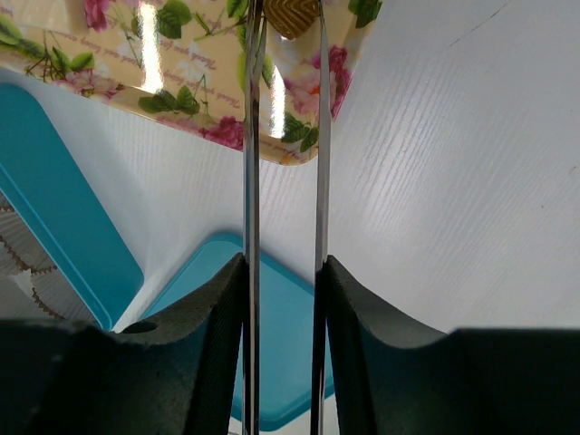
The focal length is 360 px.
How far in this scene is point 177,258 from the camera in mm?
288

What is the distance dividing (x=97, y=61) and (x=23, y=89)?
61 mm

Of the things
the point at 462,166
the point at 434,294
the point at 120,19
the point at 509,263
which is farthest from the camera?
the point at 434,294

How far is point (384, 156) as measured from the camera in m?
0.229

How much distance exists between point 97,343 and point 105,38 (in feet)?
0.752

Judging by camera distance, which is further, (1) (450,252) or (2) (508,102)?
(1) (450,252)

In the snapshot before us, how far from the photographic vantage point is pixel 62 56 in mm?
217

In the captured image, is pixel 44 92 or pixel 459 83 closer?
pixel 459 83

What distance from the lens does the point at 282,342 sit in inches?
12.67

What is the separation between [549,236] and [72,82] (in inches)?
12.96

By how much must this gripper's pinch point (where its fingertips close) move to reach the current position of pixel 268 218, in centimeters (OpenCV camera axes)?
(-1.4, -1.7, 11.1)

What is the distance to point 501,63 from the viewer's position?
0.196m

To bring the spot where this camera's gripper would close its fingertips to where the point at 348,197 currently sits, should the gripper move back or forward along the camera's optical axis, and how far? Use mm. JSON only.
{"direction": "forward", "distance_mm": 96}

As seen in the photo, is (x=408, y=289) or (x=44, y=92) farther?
(x=408, y=289)

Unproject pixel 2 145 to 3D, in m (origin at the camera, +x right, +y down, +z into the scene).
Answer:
(-0.168, -0.042, 0.204)

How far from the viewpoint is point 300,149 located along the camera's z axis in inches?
8.81

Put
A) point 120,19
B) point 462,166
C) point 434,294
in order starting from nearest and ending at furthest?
point 120,19 < point 462,166 < point 434,294

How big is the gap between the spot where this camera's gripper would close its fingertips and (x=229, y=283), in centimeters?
4.6

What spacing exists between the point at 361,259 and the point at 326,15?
0.542 ft

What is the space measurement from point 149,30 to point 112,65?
34mm

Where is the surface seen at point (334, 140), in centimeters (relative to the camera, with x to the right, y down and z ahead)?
(2.8, -4.9, 22.7)

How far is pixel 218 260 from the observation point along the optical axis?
0.281m

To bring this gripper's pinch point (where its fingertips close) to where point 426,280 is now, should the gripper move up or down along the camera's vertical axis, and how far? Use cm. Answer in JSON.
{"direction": "down", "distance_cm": 3.1}

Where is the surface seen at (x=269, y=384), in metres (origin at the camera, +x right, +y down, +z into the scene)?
(-0.022, 0.168, 0.354)

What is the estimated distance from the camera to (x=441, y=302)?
0.924ft

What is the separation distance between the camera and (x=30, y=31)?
0.211 m

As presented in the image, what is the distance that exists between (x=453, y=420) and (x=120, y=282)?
281 mm
